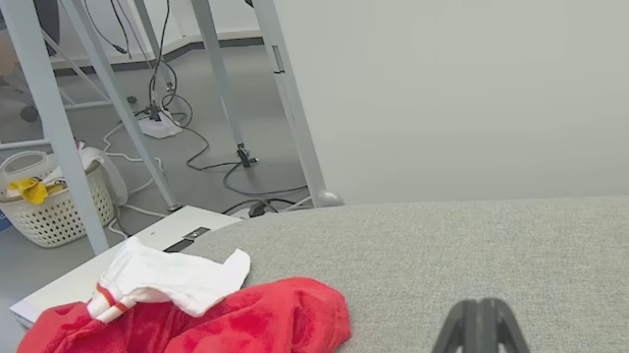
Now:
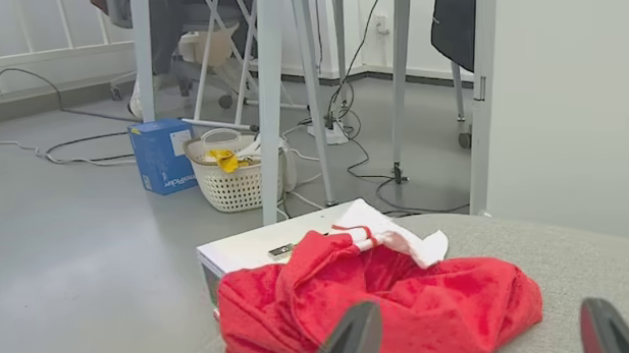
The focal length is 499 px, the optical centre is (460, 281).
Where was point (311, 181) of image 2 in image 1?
[146, 187]
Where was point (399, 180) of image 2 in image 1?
[247, 163]
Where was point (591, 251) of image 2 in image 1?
[409, 232]
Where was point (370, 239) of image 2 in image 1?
[115, 306]
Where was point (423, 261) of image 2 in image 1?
[194, 310]
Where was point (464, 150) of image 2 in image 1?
hidden
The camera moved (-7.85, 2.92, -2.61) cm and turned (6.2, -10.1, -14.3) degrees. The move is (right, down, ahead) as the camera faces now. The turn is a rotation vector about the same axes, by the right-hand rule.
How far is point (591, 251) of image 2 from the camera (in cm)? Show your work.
Match in image 1: (409, 232)
Lens distortion: small
Without the rotation = (409, 232) rotated by (-6.2, 10.1, 14.3) degrees = (503, 286)
Parallax in x = 503 - 591 = -88 px
Pixels from centre = 503 - 460 = 43 px
Depth = (focal length * move right - pixels from centre * move ahead) / parallax = (499 * (-7.85) - 43 * (-2.61)) / (-88) = (-3917.15 - (-112.23)) / (-88) = -3804.92 / (-88) = 43.2 cm
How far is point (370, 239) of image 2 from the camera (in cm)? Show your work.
Match in image 1: (115, 306)
Lens distortion: too large to triangulate
Depth ≈ 30.9 cm
